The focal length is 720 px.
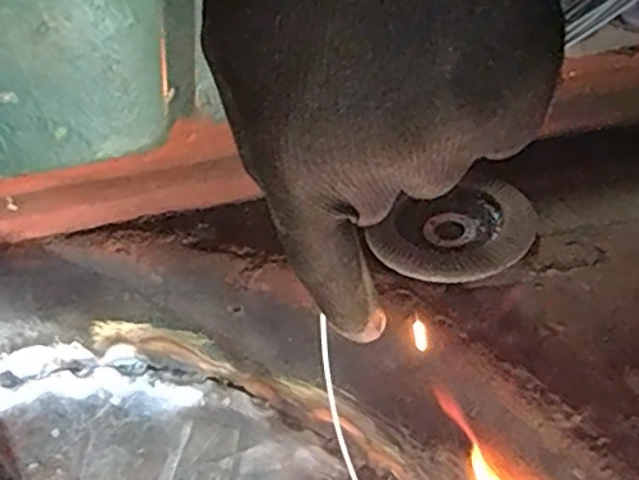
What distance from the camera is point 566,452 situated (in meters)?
0.29

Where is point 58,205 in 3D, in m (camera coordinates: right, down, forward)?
(-0.148, -0.020, 0.413)

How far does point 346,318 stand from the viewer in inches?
9.69

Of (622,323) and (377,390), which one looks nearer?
(622,323)

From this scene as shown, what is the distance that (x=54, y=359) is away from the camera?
18.46 inches

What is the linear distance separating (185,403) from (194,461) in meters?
0.04

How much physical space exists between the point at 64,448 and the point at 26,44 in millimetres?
251

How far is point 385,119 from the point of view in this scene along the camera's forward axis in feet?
0.60

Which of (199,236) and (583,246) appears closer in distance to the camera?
(583,246)

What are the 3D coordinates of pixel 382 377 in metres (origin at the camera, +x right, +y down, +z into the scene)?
(0.032, 0.070, 0.365)

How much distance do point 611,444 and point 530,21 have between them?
17.7 cm

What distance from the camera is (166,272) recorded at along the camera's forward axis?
41.1cm

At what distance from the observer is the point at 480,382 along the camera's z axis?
1.040 ft

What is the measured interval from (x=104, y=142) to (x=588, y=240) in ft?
0.83

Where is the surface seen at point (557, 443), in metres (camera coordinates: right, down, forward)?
(0.097, 0.083, 0.290)

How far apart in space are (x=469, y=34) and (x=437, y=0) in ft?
0.04

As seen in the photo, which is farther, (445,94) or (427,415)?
(427,415)

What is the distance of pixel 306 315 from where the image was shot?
15.00 inches

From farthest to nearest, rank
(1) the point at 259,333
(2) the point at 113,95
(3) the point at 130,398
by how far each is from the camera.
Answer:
(3) the point at 130,398 → (1) the point at 259,333 → (2) the point at 113,95

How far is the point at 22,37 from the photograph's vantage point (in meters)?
0.33

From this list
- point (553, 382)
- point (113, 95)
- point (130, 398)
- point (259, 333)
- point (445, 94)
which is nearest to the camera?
point (445, 94)

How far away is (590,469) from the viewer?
0.28m

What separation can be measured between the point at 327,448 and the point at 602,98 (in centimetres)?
27.4
